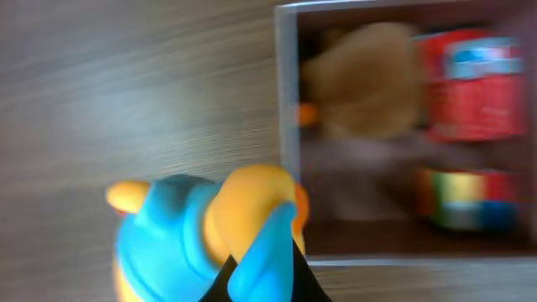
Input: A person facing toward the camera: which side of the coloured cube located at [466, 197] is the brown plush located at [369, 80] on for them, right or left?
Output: right
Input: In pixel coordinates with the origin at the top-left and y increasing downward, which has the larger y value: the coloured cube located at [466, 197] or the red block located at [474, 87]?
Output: the coloured cube
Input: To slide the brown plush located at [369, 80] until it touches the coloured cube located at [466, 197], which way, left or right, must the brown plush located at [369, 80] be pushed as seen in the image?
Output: right
